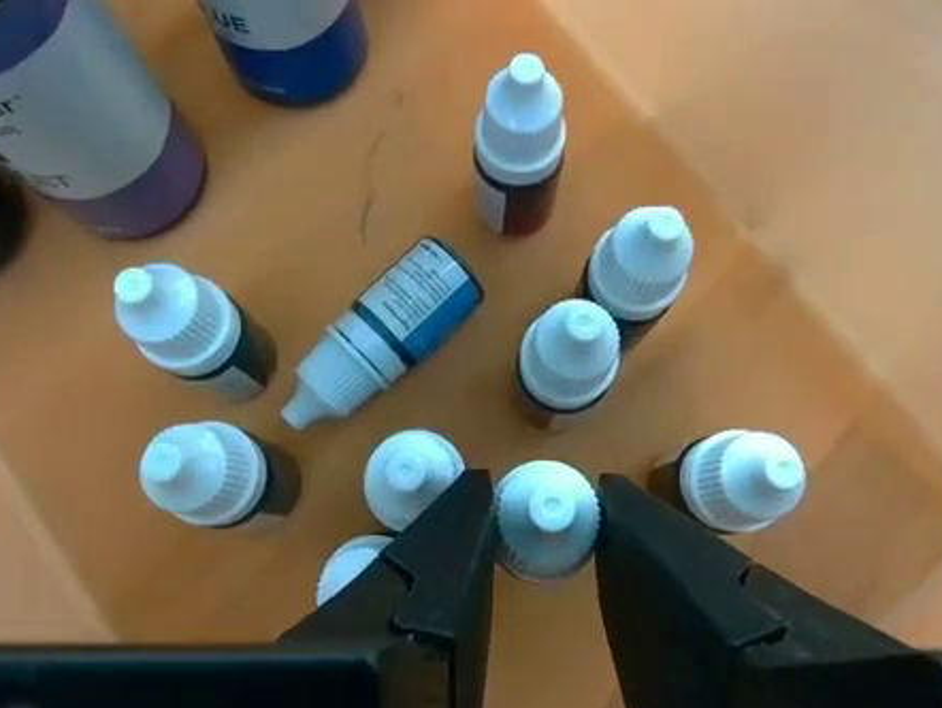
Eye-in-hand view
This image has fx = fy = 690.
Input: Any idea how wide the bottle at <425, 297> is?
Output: 1.7 centimetres
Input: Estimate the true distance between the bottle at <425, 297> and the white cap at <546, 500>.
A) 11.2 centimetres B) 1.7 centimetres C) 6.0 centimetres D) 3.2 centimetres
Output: C
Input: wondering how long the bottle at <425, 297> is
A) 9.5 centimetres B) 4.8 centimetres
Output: B
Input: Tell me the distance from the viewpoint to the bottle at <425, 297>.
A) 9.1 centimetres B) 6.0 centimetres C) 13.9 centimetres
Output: C
